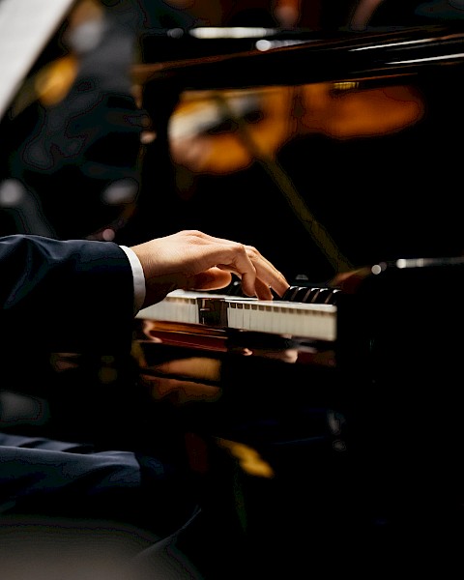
What is the distance between the white shirt cuff at (136,278) and the piano keyboard at (246,313), measured point to point in feet? Format: JSON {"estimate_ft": 0.5}
the point at (251,151) further from lens than the point at (302,356)
Format: JSON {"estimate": true}
how far away is the piano keyboard at (246,313) from the camera in this shot
(Unit: feet) Format: JSON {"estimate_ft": 4.3}
What's the depth of the white shirt cuff at (136,278) in this frame in feet? Format: JSON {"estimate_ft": 4.0}
Checking: how far is the point at (390,211) from my camera right now in feet? Format: JSON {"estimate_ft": 5.0}
Depth to the point at (248,469), please. (Unit: feet) Format: JSON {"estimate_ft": 5.3}
The point at (248,469) to the point at (302,356), how far in feet? Format: JSON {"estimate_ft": 1.4}
